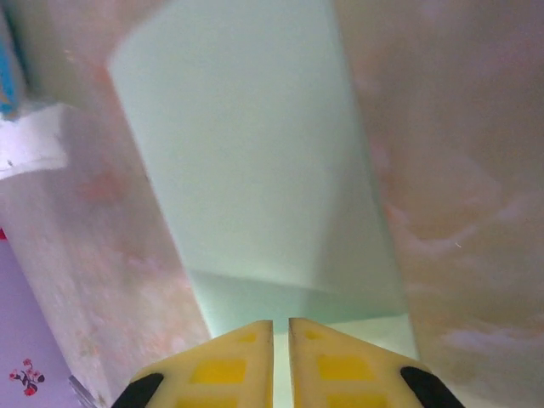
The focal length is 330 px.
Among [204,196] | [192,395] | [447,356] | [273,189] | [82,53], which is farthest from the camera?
[82,53]

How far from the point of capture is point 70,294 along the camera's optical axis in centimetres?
36.1

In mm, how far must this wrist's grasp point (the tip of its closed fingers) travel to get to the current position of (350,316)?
21

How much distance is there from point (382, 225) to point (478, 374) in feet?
0.133

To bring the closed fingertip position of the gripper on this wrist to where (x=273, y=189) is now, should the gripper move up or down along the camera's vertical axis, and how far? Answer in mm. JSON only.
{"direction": "up", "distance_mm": 41}

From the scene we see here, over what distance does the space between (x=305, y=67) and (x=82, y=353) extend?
0.510 m

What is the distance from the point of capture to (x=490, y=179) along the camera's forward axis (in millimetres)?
61

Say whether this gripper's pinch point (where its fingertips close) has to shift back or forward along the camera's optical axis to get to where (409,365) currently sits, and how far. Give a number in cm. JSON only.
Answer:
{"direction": "back", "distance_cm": 2.9}

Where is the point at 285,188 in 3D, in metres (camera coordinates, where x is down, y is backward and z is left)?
(-0.005, -0.097, -0.003)

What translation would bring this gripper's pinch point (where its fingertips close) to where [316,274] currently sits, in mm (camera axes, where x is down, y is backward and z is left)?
(-15, -7, -11)

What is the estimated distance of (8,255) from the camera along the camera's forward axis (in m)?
0.615

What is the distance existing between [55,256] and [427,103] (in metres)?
0.392

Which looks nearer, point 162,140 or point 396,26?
point 396,26

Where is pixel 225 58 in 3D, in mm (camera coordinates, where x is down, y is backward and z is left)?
(-42, -95, 14)

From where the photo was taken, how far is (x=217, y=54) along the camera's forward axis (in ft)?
0.316

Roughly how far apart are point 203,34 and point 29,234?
430 millimetres

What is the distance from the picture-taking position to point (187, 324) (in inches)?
6.97

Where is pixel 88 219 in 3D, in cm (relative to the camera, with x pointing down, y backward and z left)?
(1.1, -22.8, 12.9)

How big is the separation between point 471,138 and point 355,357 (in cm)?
5.0

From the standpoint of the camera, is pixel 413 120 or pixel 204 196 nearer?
pixel 413 120

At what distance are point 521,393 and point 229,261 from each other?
9.4cm

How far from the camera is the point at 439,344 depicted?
0.264 feet

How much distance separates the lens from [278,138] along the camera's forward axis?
0.092 m

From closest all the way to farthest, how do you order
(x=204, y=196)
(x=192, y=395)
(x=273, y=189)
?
(x=192, y=395)
(x=273, y=189)
(x=204, y=196)

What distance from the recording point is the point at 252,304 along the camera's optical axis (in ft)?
0.423

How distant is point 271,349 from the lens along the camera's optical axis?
74 mm
